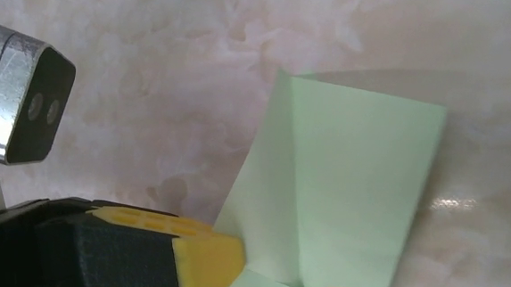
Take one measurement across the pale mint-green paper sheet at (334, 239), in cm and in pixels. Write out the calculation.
Physical size: about 8.6 cm
Endpoints: (225, 203), (397, 261)
Size in the image = sqrt((397 - 225)^2 + (261 - 203)^2) = 182 px
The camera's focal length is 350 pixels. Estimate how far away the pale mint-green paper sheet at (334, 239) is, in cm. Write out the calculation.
Distance from the camera = focal length * physical size / size in the image = 350 * 8.6 / 182 = 16.5 cm
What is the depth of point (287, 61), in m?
0.178
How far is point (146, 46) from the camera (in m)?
0.239
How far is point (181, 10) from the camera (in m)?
0.222
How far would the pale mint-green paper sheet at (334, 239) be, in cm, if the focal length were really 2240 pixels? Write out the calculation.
Distance from the camera = focal length * physical size / size in the image = 2240 * 8.6 / 182 = 105.8 cm
